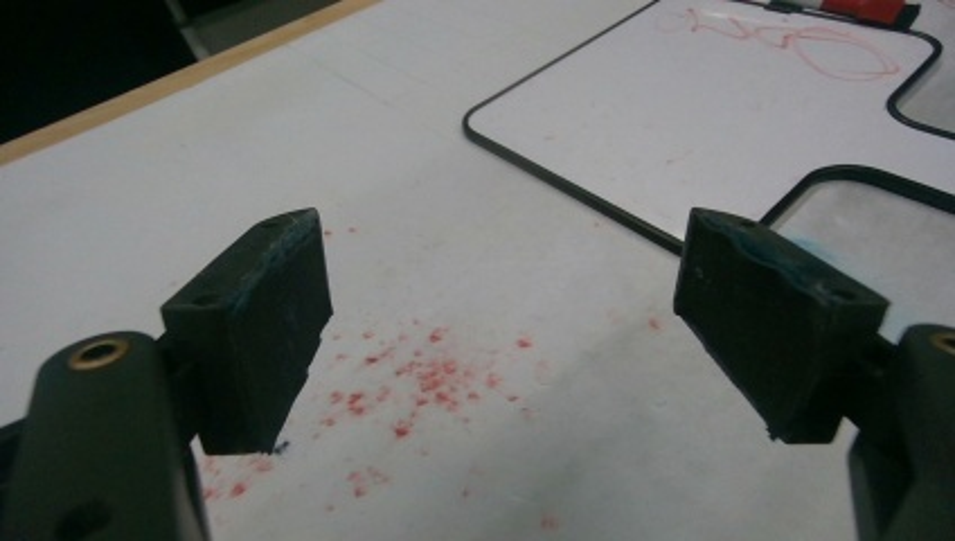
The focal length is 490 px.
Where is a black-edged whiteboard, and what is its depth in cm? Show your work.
Location: (724, 95)
Edges: (503, 156), (920, 73)
Span in the image = √((920 − 503)² + (156 − 73)²) = 425 px
Real span ≈ 20.4 cm
Depth = focal length × real span / span in the image = 490 × 20.4 / 425 = 23.5 cm
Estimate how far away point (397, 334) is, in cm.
18.2
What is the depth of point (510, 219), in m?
0.214
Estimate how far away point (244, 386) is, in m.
0.075
